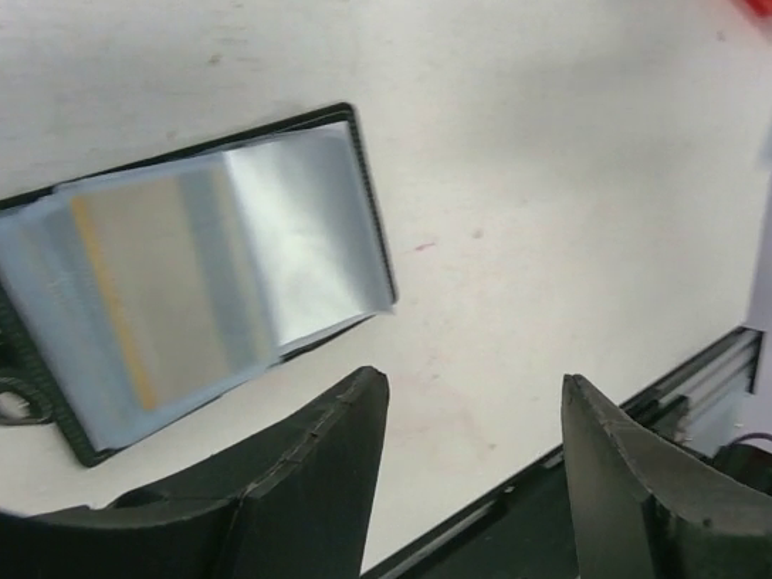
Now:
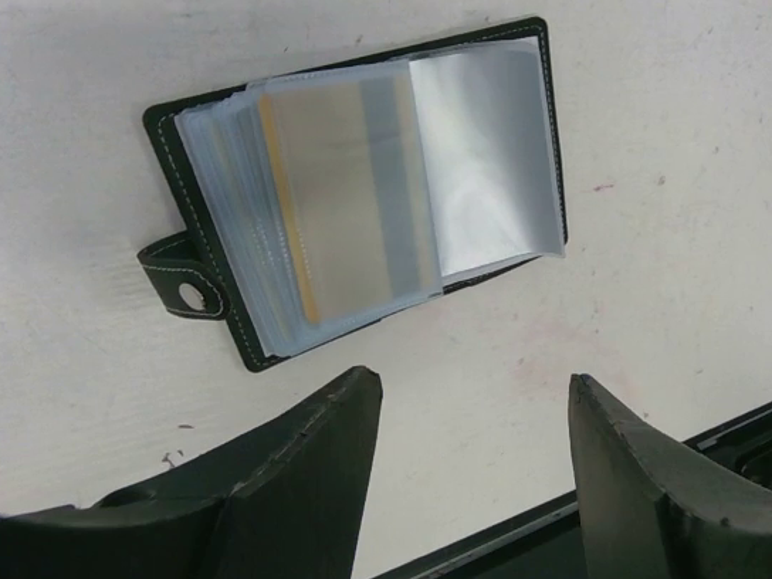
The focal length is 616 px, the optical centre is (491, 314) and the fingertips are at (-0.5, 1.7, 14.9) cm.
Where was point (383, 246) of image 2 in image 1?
[216, 326]
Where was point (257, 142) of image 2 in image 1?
[72, 242]
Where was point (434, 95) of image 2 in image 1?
[253, 181]
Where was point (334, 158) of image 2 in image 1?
[156, 248]
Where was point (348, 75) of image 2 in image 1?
[163, 171]
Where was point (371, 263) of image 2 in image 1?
[204, 344]
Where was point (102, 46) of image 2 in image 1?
out of view
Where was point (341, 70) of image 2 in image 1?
[155, 166]
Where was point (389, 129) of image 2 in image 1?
[211, 217]
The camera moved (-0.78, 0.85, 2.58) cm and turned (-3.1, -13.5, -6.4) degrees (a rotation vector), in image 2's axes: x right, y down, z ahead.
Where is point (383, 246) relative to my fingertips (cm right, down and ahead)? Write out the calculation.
Match in image 1: (216, 326)
Lens distortion: small
Without the rotation = (216, 326) rotated by (3.1, 13.5, 6.4) degrees = (378, 272)
Parallax in y = 272 - 246 = 26 px
Pixels from centre = 272 - 314 = -42 px
Depth = (focal length * move down - pixels from centre * move ahead) / parallax = (616 * 0.85 - (-42) * 2.58) / 26 = (523.6 - (-108.36)) / 26 = 631.96 / 26 = 24.3 cm
Right of the camera = (x - centre x) * depth / focal length = (383 - 491) * 24.3 / 616 = -4.3 cm
Down from the camera = (y - centre y) * depth / focal length = (246 - 314) * 24.3 / 616 = -2.7 cm
From the fingertips = (right, down, depth) - fingertips = (-4.3, -2.7, 24.3) - (-0.5, 1.7, 14.9) = (-3.8, -4.4, 9.4) cm
Is that point where the fingertips would close? no
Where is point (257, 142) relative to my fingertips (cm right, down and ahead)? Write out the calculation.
Match in image 1: (72, 242)
Lens distortion: small
Without the rotation = (72, 242) rotated by (3.1, 13.5, 6.4) degrees = (266, 184)
Parallax in y = 184 - 142 = 42 px
Pixels from centre = 184 - 314 = -130 px
Depth = (focal length * move down - pixels from centre * move ahead) / parallax = (616 * 0.85 - (-130) * 2.58) / 42 = (523.6 - (-335.4)) / 42 = 859 / 42 = 20.5 cm
Right of the camera = (x - centre x) * depth / focal length = (257 - 491) * 20.5 / 616 = -7.8 cm
Down from the camera = (y - centre y) * depth / focal length = (142 - 314) * 20.5 / 616 = -5.7 cm
From the fingertips = (right, down, depth) - fingertips = (-7.8, -5.7, 20.5) - (-0.5, 1.7, 14.9) = (-7.3, -7.4, 5.6) cm
Is that point where the fingertips would close? no
